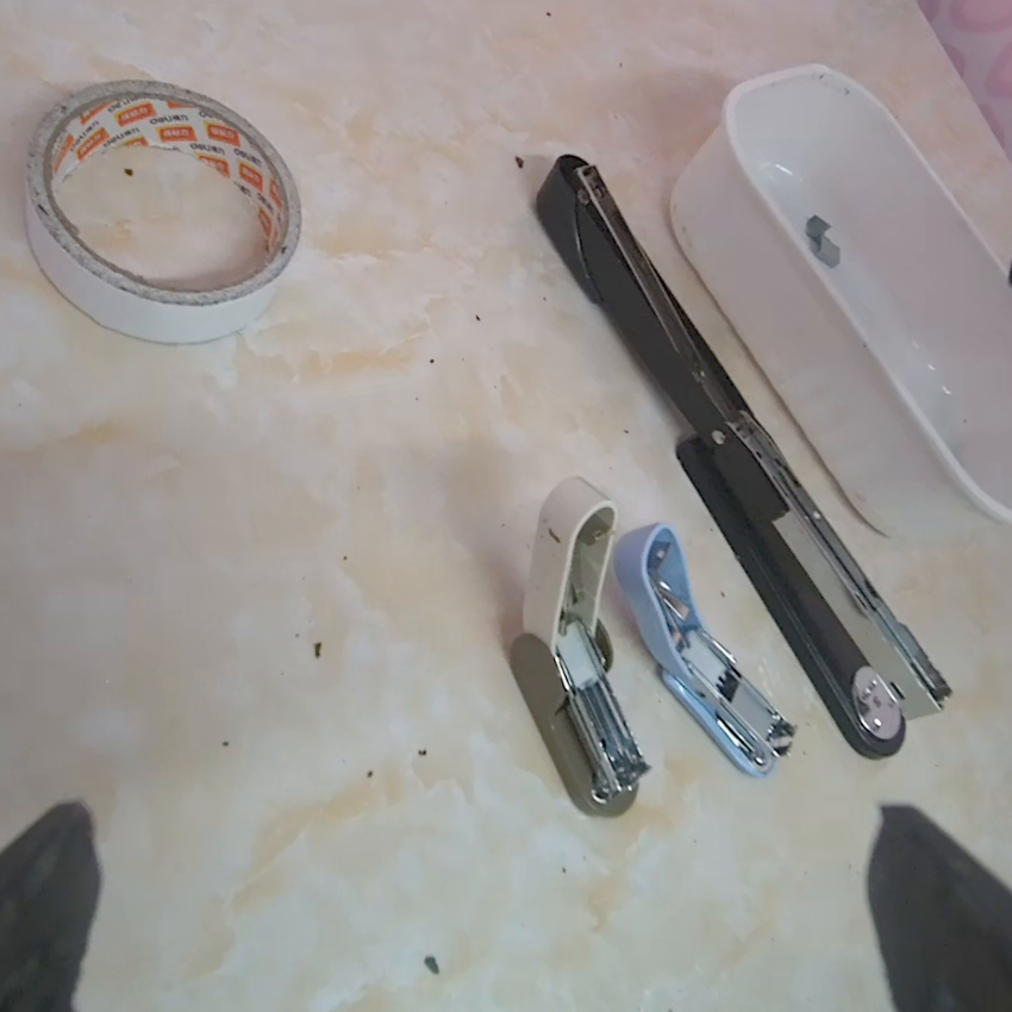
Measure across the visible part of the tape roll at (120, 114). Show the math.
True span ≈ 9.4 cm
Edges: (124, 332), (193, 92)
Apparent span = √((193 - 124)² + (332 - 92)²) = 250 px
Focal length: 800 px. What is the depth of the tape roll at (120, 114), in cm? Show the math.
Depth = focal length × true span / apparent span = 800 × 9.4 / 250 = 30.1 cm
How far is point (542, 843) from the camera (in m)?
0.269
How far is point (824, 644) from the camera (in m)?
0.351
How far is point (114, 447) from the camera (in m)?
0.260
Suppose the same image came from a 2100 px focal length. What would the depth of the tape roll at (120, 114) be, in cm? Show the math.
Depth = focal length × true span / apparent span = 2100 × 9.4 / 250 = 79.0 cm
